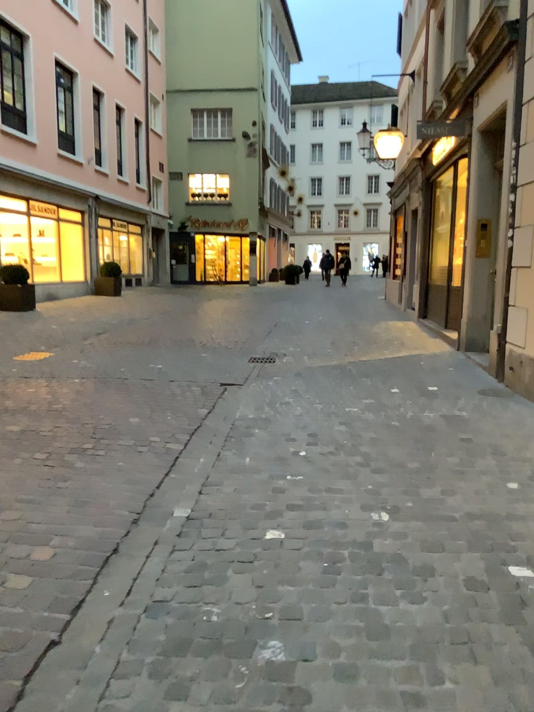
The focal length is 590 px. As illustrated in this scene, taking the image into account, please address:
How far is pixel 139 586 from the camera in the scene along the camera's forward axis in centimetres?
227

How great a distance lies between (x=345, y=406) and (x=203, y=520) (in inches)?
88.4

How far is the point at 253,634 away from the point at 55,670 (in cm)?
63

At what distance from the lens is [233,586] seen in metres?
2.26

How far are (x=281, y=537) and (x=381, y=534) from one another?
457mm

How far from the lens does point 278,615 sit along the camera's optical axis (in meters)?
2.08

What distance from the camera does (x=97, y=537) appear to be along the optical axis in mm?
2637

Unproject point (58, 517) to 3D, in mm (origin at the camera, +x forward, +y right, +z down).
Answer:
(2795, -988, 806)

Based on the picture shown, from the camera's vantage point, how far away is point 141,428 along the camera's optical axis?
13.8 feet

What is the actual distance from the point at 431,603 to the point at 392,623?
0.65 ft

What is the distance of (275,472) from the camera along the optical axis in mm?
3447

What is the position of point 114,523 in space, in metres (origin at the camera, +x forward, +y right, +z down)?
(2.78, -0.72, 0.83)

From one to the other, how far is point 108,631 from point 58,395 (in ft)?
10.3

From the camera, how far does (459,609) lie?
6.90 ft

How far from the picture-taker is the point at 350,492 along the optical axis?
10.3 ft

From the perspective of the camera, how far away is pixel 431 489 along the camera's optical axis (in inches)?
124

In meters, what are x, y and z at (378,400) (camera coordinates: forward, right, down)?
(4.99, 0.96, 0.45)
